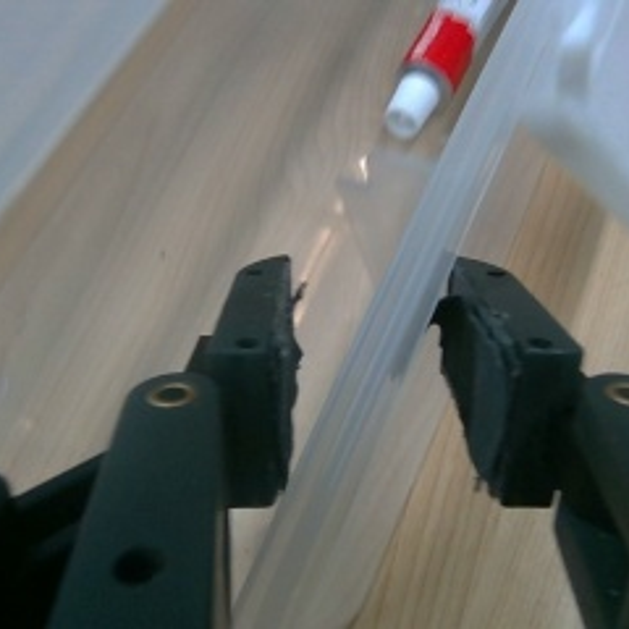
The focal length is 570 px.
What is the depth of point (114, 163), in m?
0.235
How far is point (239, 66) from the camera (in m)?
0.241
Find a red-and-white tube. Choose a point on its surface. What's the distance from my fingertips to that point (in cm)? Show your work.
Where the fingertips would meet: pixel (382, 347), depth ≈ 11.2 cm
Red-and-white tube: pixel (436, 45), depth ≈ 19.2 cm
Forward = object depth − fingertip depth = 19.2 − 11.2 = 8.0 cm
Right of the fingertips ≈ 2.6 cm
Down from the fingertips ≈ -9.7 cm
Distance = √(forward² + right² + down²) = √(8.0² + 2.6² + (-9.7)²) = 12.8 cm
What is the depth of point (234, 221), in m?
0.209
